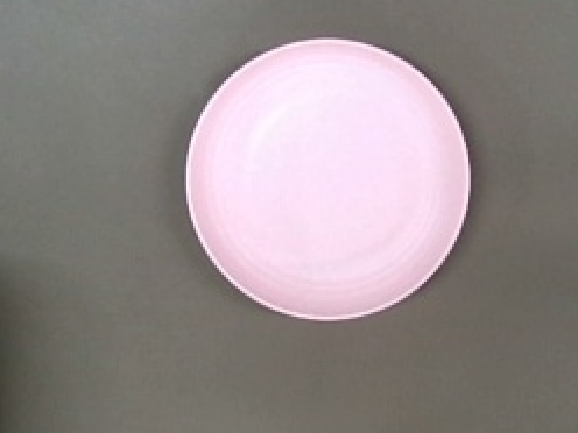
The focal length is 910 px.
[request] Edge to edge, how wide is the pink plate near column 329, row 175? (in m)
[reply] The real width of the pink plate near column 329, row 175 is roughly 0.201 m.
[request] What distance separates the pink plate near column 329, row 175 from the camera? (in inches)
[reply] The pink plate near column 329, row 175 appears at a camera distance of 25.8 in.
